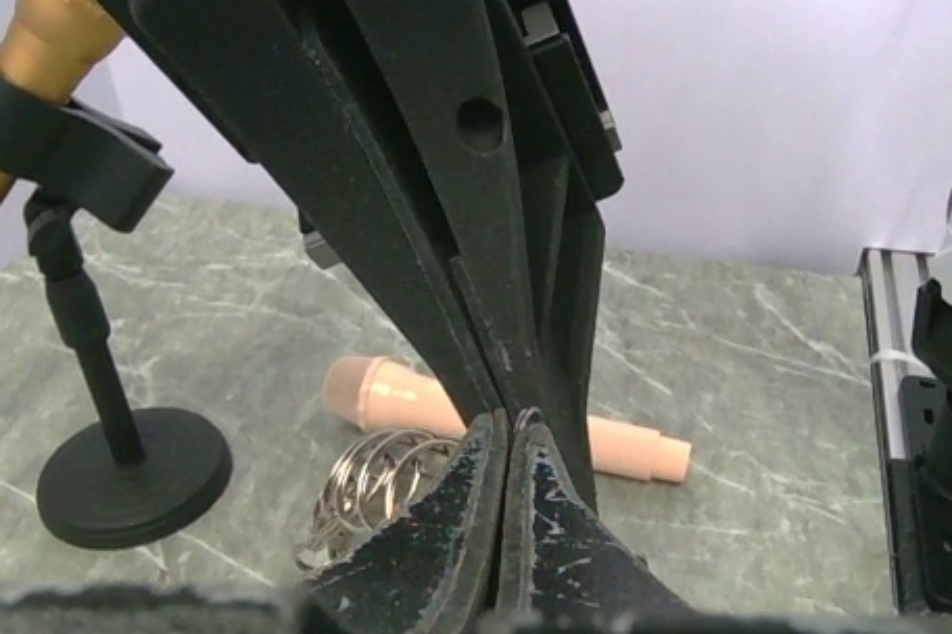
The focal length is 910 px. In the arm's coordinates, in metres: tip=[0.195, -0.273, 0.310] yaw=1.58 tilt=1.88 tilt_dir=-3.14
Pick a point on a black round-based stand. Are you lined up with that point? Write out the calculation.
Black round-based stand: pixel (115, 505)
Where the gripper would land if lowered vertically: below the picture
Offset right in the picture ≈ -0.252 m
Offset up in the picture ≈ 0.259 m
Picture right, in the arm's axes = (cos(yaw), sin(yaw)) = (cos(1.58), sin(1.58)) = (-0.009, 1.000)
Picture up, in the arm's axes = (-sin(yaw), cos(yaw)) = (-1.000, -0.009)
Move = offset right × picture right + offset up × picture up = -0.252 × (-0.009, 1.000) + 0.259 × (-1.000, -0.009) = (-0.257, -0.254) m
New position = tip + move = (0.195, -0.273) + (-0.257, -0.254) = (-0.062, -0.527) m
Distance to move = √((-0.257)² + (-0.254)²) = 0.361 m
Lined up (within 0.02 m)? 0.361 ≥ 0.02, so no
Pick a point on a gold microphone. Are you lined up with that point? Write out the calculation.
Gold microphone: pixel (59, 36)
Where the gripper would land if lowered vertically: below the picture
Offset right in the picture ≈ -0.214 m
Offset up in the picture ≈ 0.283 m
Picture right, in the arm's axes = (cos(yaw), sin(yaw)) = (cos(1.58), sin(1.58)) = (-0.009, 1.000)
Picture up, in the arm's axes = (-sin(yaw), cos(yaw)) = (-1.000, -0.009)
Move = offset right × picture right + offset up × picture up = -0.214 × (-0.009, 1.000) + 0.283 × (-1.000, -0.009) = (-0.281, -0.217) m
New position = tip + move = (0.195, -0.273) + (-0.281, -0.217) = (-0.086, -0.490) m
Distance to move = √((-0.281)² + (-0.217)²) = 0.355 m
Lined up (within 0.02 m)? 0.355 ≥ 0.02, so no
